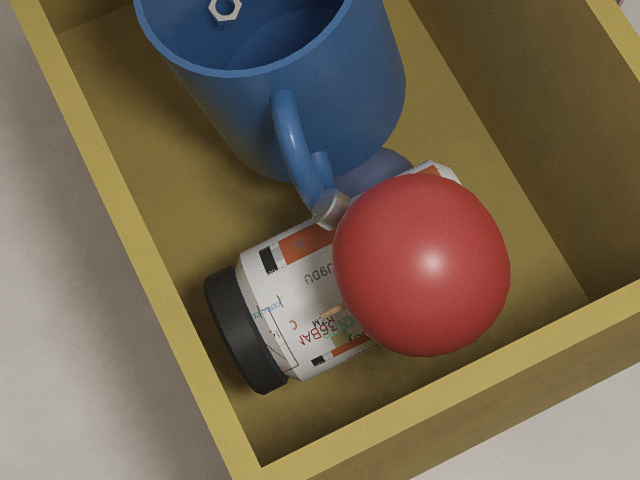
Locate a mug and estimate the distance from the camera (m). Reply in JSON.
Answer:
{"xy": [313, 81], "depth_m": 0.431}

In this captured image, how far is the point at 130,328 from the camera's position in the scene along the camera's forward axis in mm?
552

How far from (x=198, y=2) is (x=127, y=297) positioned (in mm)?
153

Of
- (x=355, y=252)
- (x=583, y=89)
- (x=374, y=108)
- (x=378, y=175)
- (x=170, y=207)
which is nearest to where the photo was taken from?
(x=355, y=252)

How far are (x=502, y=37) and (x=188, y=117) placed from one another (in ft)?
0.563

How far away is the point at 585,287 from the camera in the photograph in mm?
549

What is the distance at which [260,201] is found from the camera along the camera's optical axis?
571 mm

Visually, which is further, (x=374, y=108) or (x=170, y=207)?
(x=170, y=207)

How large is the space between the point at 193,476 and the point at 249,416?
38mm

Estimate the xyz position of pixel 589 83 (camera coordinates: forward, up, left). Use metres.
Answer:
(0.445, 0.062, -0.106)

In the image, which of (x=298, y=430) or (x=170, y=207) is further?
(x=170, y=207)

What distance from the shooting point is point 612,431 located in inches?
21.03

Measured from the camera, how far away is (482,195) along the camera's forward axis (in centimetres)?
57.1

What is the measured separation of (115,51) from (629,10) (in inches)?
10.89

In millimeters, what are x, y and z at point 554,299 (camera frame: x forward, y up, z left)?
(553, -29, -115)

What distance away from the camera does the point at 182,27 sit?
1.589 feet

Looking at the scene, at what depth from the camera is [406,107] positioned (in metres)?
0.588

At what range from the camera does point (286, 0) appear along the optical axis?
531 millimetres
